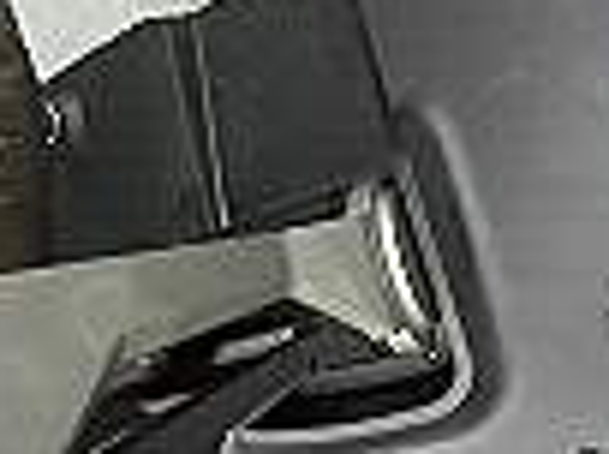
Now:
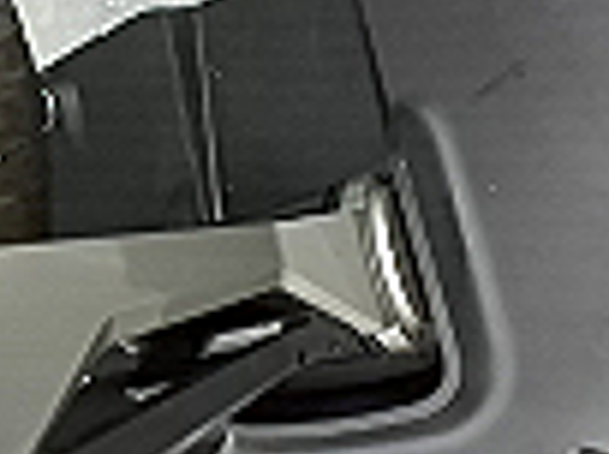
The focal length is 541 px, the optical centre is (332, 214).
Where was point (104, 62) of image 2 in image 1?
[105, 70]
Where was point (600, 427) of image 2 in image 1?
[607, 420]
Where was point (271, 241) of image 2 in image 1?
moved
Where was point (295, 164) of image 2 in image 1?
[293, 163]
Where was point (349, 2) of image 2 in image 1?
[343, 2]
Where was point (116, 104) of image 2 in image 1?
[116, 110]
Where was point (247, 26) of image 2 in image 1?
[244, 30]
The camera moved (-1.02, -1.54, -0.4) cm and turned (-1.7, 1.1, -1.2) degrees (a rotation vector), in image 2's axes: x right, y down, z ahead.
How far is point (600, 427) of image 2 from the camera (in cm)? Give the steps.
In image 1: (607, 420)
Lens distortion: small
With the camera's turn undone = (607, 420) rotated by (1.7, -1.1, 1.2) degrees = (587, 405)
Disparity in y = 405 - 427 = -22 px
Pixels from centre = 405 - 214 = 191 px
Depth = (focal length · move down - pixels from centre · move ahead) / disparity = (541 · (-1.54) - 191 · (-0.4)) / (-22) = (-833.14 - (-76.4)) / (-22) = -756.74 / (-22) = 34.4 cm
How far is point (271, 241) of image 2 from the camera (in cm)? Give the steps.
In image 1: it moved, so can't triangulate
Depth ≈ 24.6 cm
